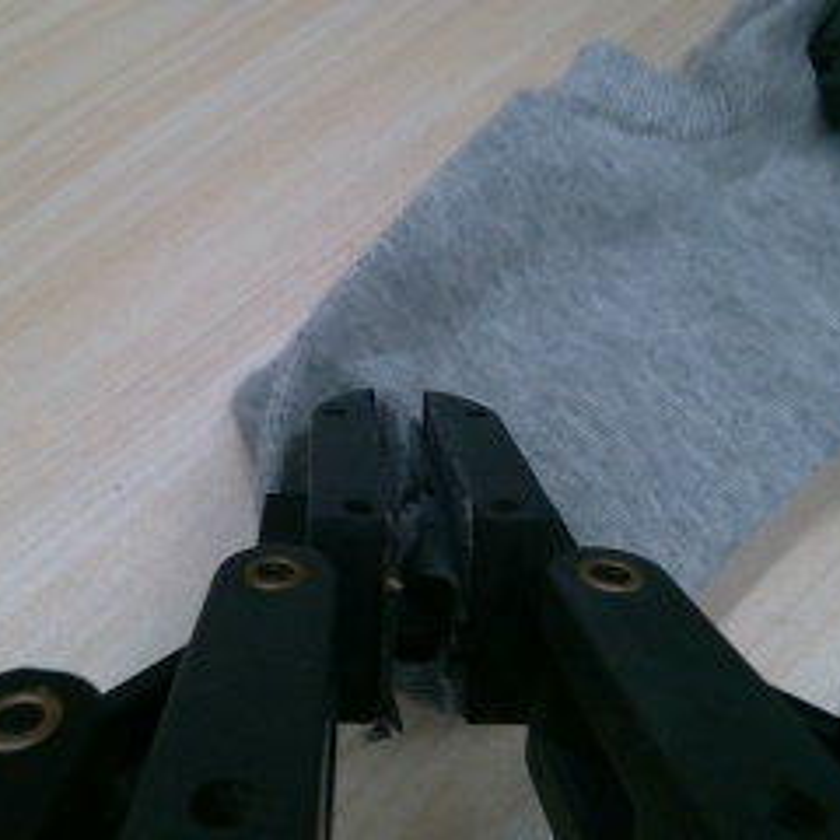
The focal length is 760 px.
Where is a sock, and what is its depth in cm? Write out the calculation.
Position in the image: (680, 316)
Edge pixels: (458, 152), (806, 482)
Size in the image = √((806 - 458)² + (482 - 152)²) = 480 px
Actual size ≈ 8.2 cm
Distance = focal length × actual size / size in the image = 760 × 8.2 / 480 = 13.0 cm
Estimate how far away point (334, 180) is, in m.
0.162
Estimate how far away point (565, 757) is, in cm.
6.9
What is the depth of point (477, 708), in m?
0.079
